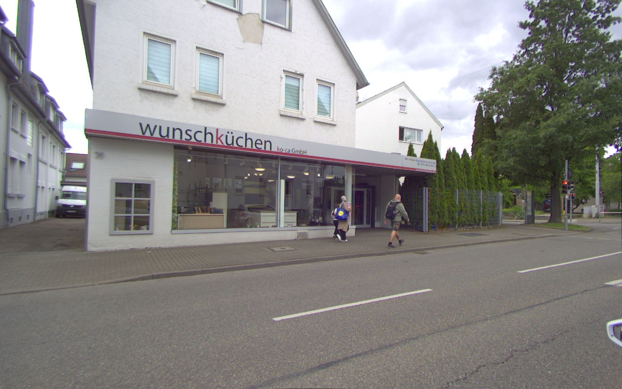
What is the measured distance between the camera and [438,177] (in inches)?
646

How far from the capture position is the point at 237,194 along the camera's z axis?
52.1 ft

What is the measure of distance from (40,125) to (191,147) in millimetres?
18129

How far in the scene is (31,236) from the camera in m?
10.2

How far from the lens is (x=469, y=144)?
1061 inches

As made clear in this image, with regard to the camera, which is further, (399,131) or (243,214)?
(399,131)

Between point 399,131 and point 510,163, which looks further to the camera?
point 399,131

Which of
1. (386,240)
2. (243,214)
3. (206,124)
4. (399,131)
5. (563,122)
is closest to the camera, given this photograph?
(206,124)

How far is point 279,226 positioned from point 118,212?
16.3 ft

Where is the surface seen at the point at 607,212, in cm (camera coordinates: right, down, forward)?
(3585, 185, 3881)

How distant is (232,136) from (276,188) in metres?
2.44

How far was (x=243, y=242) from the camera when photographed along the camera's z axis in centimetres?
1026

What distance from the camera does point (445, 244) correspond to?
11749mm

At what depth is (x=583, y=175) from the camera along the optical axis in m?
46.7

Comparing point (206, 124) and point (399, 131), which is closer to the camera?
point (206, 124)

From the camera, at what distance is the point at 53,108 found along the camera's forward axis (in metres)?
28.1

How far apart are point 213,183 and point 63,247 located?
5.56 metres

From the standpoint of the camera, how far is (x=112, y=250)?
843cm

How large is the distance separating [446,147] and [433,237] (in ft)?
21.0

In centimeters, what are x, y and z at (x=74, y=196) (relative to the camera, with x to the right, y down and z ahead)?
(-1879, 0, 2502)

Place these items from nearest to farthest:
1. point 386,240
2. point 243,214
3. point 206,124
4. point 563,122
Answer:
point 206,124 < point 386,240 < point 243,214 < point 563,122

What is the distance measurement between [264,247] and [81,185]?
5.11 m

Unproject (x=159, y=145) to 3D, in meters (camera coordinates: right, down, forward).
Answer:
(-4.53, -1.46, 9.39)
